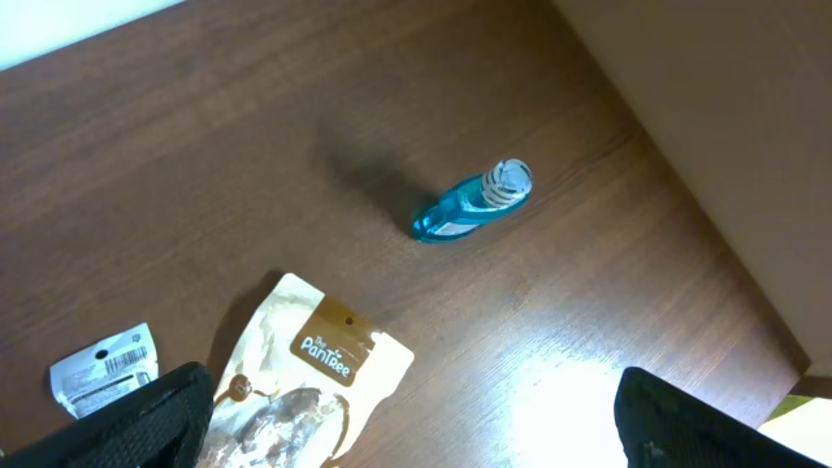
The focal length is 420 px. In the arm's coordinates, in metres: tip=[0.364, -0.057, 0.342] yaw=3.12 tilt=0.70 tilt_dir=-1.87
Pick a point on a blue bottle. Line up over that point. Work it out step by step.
Blue bottle: pixel (469, 207)
Where the gripper would land: (339, 346)
Offset right in the image ~ 0.096 m
Offset up in the image ~ 0.114 m
Image right, in the arm's axes = (cos(yaw), sin(yaw)) = (cos(3.12), sin(3.12)) = (-1.000, 0.022)
Image up, in the arm's axes = (-sin(yaw), cos(yaw)) = (-0.022, -1.000)
Move = offset right * image right + offset up * image up = 0.096 * (-1.000, 0.022) + 0.114 * (-0.022, -1.000) = (-0.099, -0.112) m
New position = tip + move = (0.364, -0.057) + (-0.099, -0.112) = (0.265, -0.169) m
Distance to move = sqrt((-0.099)**2 + (-0.112)**2) = 0.149 m
Lined up to begin with (within 0.02 m)? 0.149 >= 0.02, so no
